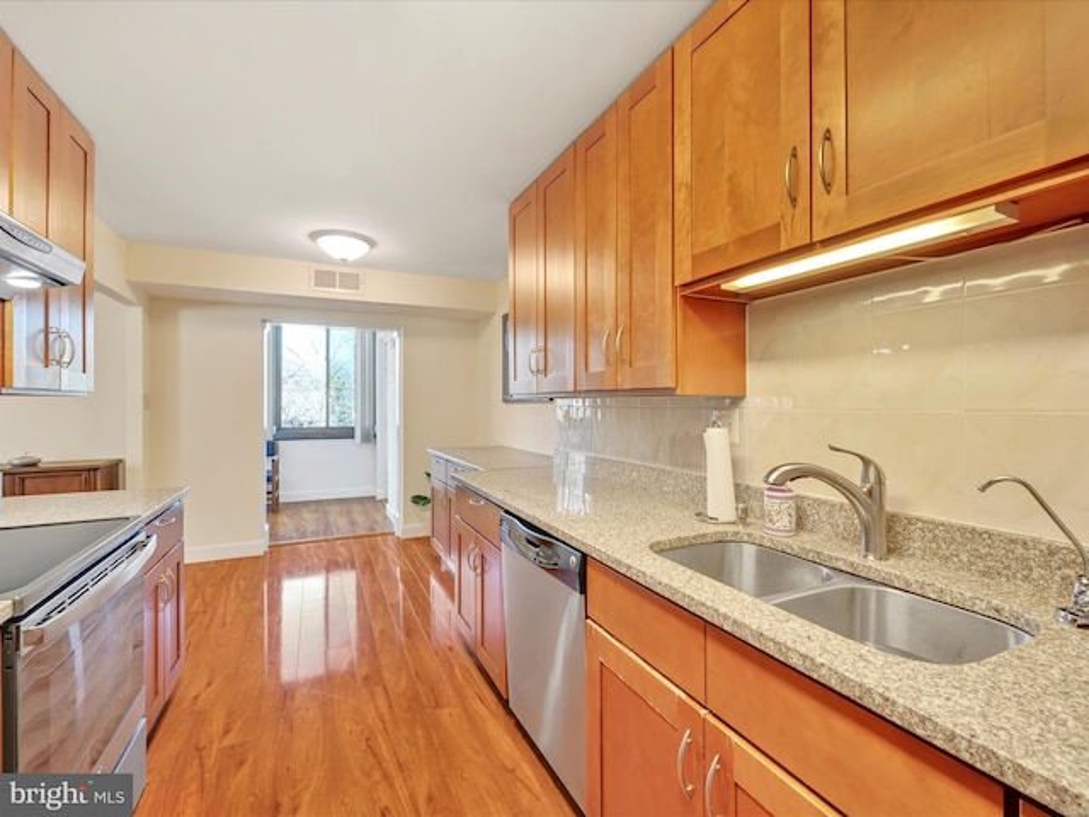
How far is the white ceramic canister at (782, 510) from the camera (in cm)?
140.9
